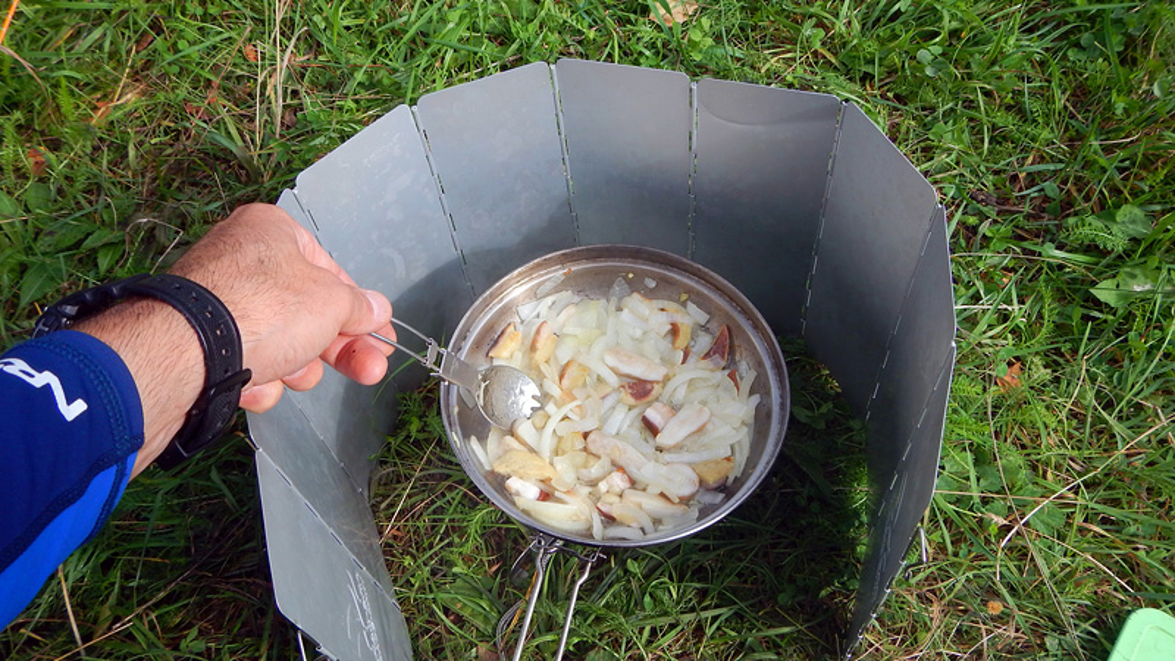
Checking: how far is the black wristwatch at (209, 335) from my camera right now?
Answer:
Approximately 47.4 centimetres
